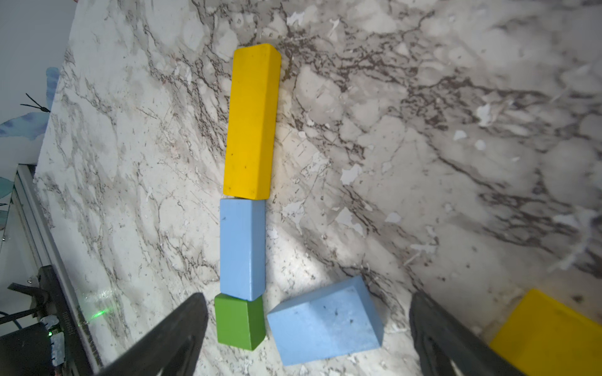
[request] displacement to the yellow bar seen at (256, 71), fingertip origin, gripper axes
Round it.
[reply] Left: 3 cm, up: 9 cm, forward: 9 cm.
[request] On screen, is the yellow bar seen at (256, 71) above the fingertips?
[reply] Yes.
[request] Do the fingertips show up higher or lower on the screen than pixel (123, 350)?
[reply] Higher.
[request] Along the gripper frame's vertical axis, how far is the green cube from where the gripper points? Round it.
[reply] Down: 4 cm.
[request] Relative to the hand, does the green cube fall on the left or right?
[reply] Left.
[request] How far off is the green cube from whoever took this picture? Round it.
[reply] 14 cm.
